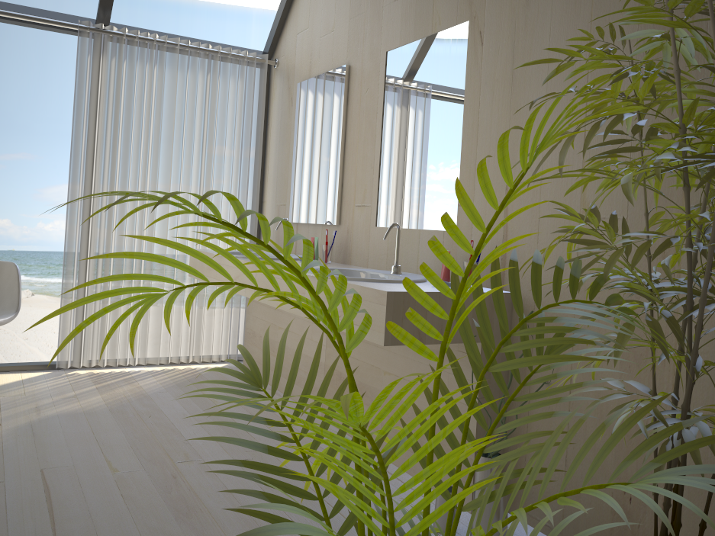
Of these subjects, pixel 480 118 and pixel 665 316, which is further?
pixel 480 118

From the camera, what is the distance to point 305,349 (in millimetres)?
3661

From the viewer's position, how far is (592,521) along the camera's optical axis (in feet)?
6.93

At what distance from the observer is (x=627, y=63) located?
2.00 meters

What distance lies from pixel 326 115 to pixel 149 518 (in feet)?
7.62

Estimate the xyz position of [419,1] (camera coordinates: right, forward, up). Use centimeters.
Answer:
(28, 301, 122)

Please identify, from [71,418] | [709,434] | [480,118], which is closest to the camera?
[709,434]

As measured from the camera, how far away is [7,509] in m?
2.23

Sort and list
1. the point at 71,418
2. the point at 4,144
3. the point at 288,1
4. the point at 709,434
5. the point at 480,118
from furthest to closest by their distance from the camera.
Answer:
the point at 4,144, the point at 288,1, the point at 71,418, the point at 480,118, the point at 709,434

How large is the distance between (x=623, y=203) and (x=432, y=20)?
135 cm

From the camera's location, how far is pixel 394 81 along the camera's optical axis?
3191mm

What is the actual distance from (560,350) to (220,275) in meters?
2.87

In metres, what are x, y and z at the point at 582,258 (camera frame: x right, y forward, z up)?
(0.37, 1.11, 0.02)

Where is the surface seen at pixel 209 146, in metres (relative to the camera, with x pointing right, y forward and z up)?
(-0.97, 4.39, 0.80)

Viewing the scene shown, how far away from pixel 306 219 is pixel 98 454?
5.72ft

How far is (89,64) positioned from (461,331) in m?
3.76

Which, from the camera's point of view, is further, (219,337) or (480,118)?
(219,337)

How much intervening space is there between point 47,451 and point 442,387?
7.48ft

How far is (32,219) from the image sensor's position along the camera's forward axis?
521 inches

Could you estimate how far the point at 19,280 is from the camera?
365 centimetres

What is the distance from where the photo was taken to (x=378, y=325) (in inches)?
87.4

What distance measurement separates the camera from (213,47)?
4.36 metres

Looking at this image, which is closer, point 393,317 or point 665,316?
point 665,316
